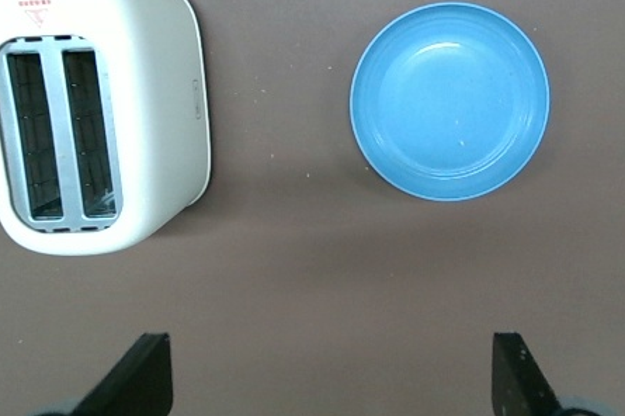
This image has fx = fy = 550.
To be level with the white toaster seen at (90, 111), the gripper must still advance 26.5 centimetres.
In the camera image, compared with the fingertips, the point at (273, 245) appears higher.
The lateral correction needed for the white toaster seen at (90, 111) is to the left.
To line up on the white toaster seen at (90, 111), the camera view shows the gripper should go up.
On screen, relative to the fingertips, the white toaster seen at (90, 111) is higher.
